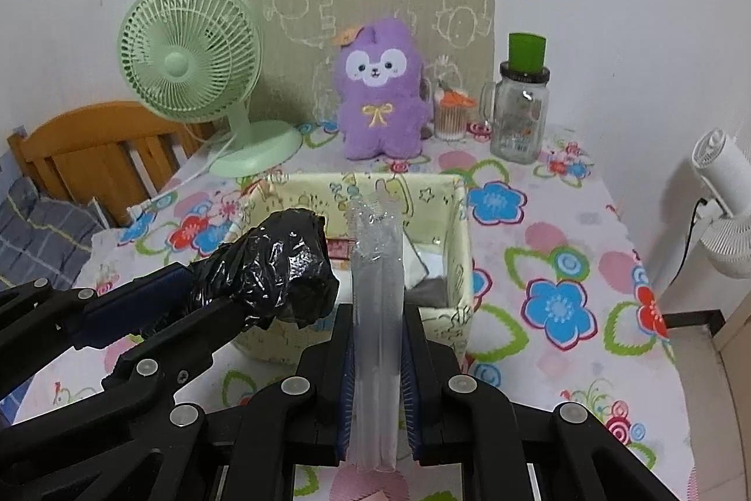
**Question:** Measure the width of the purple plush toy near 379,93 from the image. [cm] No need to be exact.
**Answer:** 12 centimeters

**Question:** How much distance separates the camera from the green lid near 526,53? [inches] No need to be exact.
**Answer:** 16 inches

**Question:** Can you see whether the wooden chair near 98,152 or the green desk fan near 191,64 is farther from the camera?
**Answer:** The wooden chair

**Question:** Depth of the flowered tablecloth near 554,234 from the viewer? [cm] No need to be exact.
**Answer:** 39 centimeters

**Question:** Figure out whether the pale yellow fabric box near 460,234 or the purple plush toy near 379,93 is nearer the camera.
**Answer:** The pale yellow fabric box

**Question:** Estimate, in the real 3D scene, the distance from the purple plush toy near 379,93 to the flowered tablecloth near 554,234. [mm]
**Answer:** 302 millimeters

